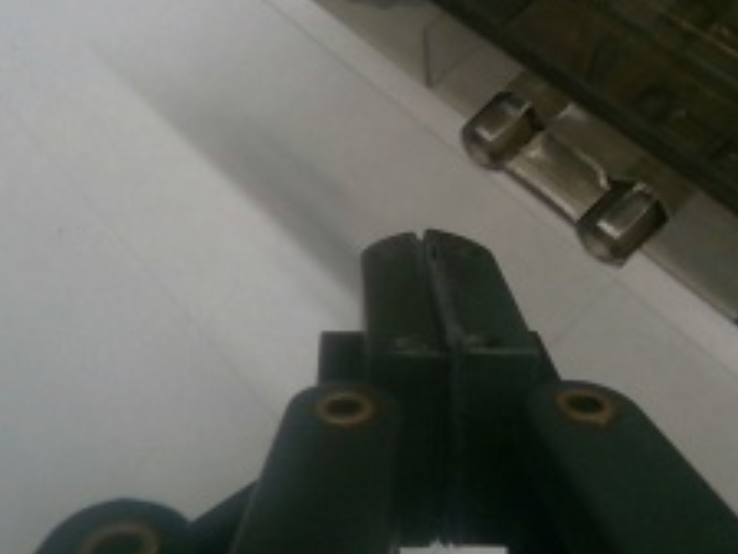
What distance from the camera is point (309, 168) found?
0.219m

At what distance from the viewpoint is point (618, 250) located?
0.110 m

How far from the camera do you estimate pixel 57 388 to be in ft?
0.649

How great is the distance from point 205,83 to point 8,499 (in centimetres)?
13.9

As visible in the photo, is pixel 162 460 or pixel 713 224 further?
pixel 162 460

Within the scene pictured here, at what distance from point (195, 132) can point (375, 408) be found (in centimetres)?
17.6

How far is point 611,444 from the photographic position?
0.219 feet

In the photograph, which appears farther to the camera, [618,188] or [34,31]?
[34,31]

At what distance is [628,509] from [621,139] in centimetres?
6.5

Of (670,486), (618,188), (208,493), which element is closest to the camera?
(670,486)

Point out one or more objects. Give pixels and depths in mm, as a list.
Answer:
- small latch [562,168]: 116 mm

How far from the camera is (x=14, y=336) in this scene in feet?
0.673

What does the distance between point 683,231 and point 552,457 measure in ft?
0.193

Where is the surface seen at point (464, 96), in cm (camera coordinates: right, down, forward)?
(1.8, -3.4, 13.3)

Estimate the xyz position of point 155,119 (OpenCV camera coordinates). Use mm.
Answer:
(-70, -52, 231)

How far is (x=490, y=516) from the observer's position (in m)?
0.081

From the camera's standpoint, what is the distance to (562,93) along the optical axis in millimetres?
109

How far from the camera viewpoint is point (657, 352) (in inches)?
7.38
